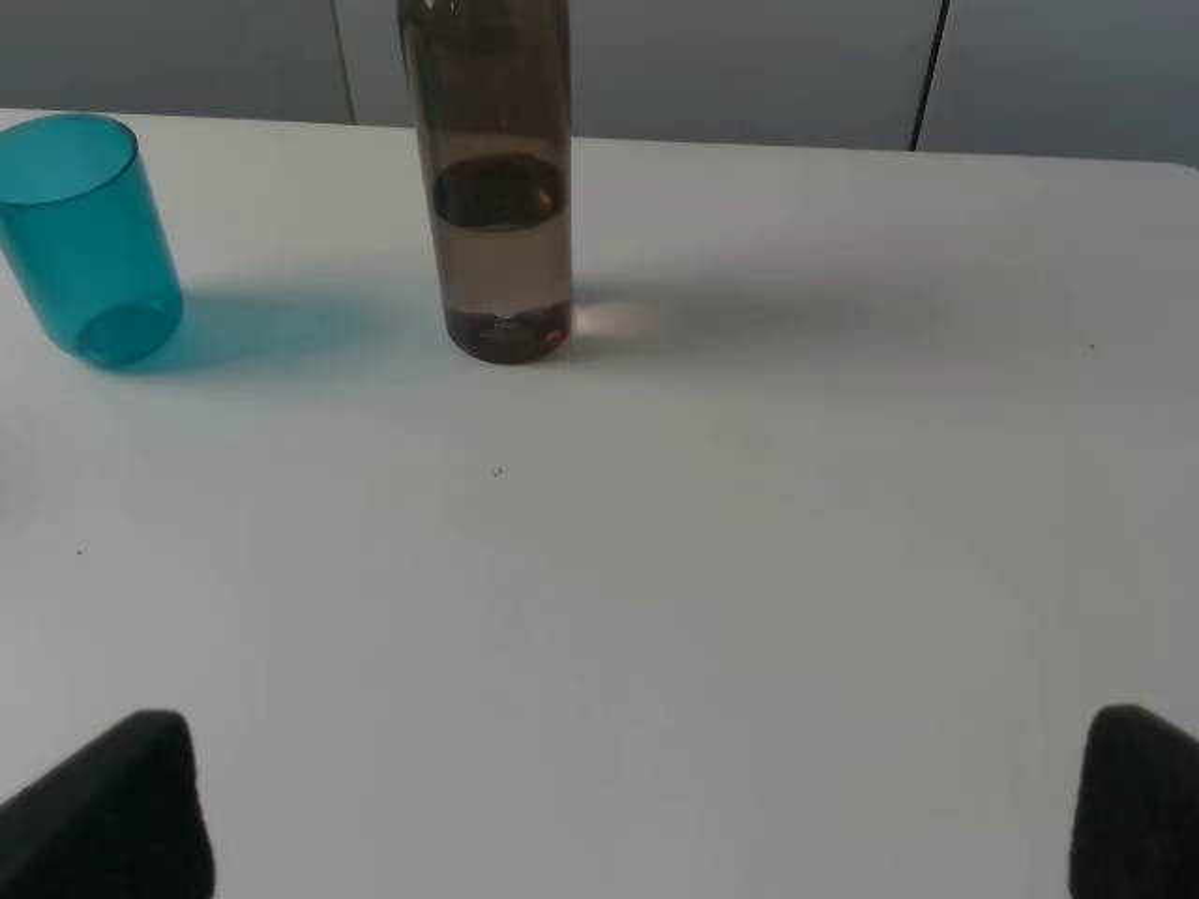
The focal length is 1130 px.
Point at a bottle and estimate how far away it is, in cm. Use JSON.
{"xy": [484, 60], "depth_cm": 41.9}
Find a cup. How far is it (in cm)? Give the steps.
Pixel: (85, 248)
Edges: (45, 116), (119, 364)
Size in pixels = √((119 - 45)² + (364 - 116)²) = 259 px
Actual size ≈ 11.1 cm
Distance from the camera = focal length · actual size / size in pixels = 1130 · 11.1 / 259 = 48.4 cm
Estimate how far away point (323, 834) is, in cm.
37.6
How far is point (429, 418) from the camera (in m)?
0.510
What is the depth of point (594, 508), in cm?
47.3
